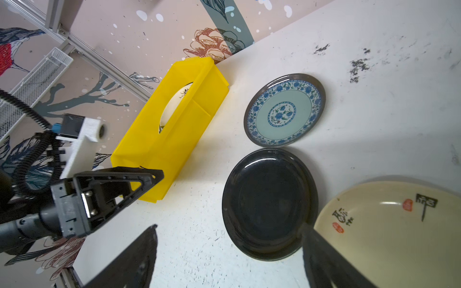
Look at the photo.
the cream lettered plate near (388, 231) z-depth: 16.6 centimeters
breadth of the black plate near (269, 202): 14.4 centimeters
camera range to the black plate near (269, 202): 24.7 centimeters
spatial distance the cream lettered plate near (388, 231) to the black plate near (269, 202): 13.1 centimeters
